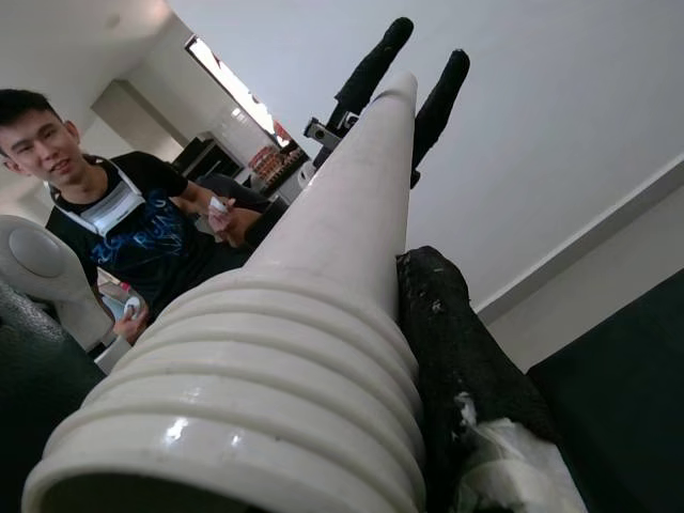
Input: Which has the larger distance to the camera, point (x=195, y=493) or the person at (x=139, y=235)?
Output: the person at (x=139, y=235)
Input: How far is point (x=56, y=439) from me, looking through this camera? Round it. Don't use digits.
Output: six centimetres
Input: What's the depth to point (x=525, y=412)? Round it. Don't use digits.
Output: seven centimetres
